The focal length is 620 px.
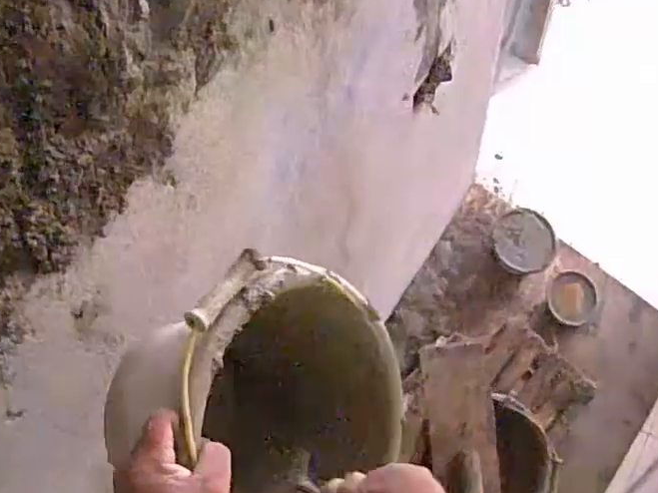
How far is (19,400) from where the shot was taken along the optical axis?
0.536m

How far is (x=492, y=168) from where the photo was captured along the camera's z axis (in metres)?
2.322

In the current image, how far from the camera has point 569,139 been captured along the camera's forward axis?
2028 millimetres

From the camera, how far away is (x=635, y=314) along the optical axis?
2.097 meters

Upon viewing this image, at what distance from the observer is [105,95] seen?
47.1 cm

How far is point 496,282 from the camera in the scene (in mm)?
2215

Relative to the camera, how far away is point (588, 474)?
195.2cm
